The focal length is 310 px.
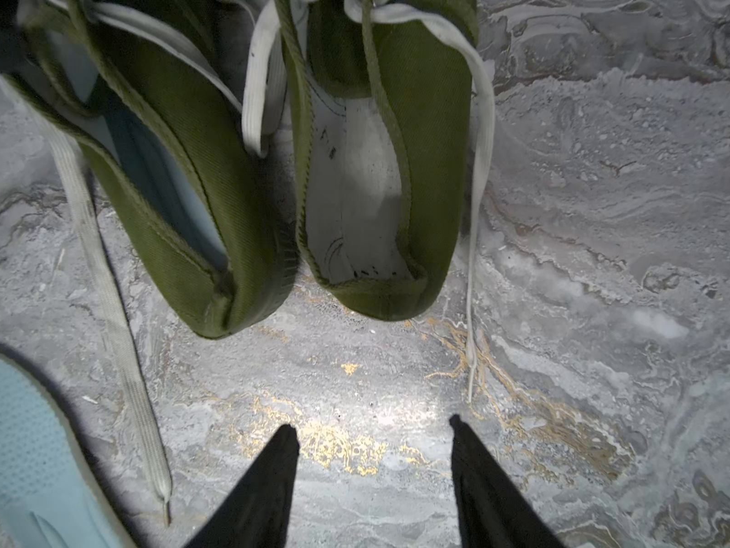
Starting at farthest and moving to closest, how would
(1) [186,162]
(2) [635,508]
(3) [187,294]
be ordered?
1. (2) [635,508]
2. (3) [187,294]
3. (1) [186,162]

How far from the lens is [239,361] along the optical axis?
0.21 meters

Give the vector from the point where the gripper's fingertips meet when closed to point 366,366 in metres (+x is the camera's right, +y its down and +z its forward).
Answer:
(-0.003, 0.007, 0.107)

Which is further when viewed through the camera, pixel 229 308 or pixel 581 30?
pixel 581 30

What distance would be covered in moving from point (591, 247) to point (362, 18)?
0.18m

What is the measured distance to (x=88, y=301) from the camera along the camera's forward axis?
0.22m

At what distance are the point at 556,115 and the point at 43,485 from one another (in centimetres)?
41.9

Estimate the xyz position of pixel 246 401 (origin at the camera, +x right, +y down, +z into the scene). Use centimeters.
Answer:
(-8.0, 8.0, 21.3)

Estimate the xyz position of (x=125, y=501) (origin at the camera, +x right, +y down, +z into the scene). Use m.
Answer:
(-0.170, 0.151, 0.227)

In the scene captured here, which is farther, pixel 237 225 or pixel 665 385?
pixel 665 385

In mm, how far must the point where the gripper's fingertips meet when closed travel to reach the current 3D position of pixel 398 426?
118

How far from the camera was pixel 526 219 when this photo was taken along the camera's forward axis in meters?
0.19

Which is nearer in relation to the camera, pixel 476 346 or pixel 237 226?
pixel 237 226

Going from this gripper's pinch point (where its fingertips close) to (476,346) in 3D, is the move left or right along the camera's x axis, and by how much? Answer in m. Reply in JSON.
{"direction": "right", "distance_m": 0.067}

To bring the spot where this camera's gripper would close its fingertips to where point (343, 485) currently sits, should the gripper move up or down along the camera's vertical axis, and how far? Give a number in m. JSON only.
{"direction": "down", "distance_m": 0.084}

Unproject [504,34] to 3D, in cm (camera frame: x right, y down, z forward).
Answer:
(8.6, -13.6, 18.2)

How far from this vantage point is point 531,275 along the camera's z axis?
0.19 metres

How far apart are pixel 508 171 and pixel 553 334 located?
0.10 meters

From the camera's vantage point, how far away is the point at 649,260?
0.599 ft

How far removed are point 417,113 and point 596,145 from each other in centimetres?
12.2

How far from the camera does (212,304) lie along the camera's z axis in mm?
150

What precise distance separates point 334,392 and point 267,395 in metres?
0.05

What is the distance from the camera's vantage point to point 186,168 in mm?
145

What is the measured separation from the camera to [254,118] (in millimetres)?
148

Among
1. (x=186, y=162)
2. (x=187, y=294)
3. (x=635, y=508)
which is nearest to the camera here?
(x=186, y=162)

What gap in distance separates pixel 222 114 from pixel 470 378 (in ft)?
0.65

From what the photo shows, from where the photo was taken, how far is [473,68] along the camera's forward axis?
14.4cm
